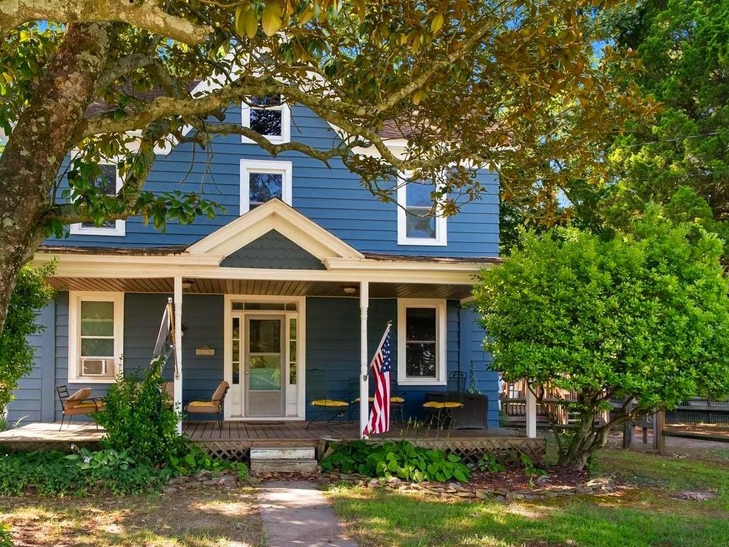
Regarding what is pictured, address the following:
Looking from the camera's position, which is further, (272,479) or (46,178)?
(272,479)

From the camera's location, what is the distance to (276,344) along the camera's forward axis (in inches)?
509

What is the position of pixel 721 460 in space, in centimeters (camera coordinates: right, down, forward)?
(643, 338, 1213)

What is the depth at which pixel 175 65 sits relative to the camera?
9.00 m

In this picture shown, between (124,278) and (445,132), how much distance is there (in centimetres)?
542

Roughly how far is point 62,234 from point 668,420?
1412 centimetres

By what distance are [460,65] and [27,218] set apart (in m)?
4.77

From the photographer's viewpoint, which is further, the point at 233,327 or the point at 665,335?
the point at 233,327

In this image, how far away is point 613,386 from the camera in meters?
9.52

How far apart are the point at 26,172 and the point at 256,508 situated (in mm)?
4519

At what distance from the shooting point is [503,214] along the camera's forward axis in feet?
73.2

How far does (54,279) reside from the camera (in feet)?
34.8

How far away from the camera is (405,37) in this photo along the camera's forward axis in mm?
6336

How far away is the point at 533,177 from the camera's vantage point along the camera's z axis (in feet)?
31.9

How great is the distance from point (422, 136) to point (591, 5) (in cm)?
336

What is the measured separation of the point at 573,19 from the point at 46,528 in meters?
7.48

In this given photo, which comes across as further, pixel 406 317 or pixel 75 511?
pixel 406 317

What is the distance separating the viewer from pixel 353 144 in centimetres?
838

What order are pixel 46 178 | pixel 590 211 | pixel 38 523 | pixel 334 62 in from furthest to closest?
pixel 590 211
pixel 334 62
pixel 38 523
pixel 46 178

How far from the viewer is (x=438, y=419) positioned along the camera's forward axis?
39.1 feet

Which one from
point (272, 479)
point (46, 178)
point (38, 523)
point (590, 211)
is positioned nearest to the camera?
point (46, 178)

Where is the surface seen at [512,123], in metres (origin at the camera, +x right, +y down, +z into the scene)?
(2.00, -2.04, 8.90)

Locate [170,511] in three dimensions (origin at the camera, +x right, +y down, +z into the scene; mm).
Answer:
(-2167, 2665, 7321)
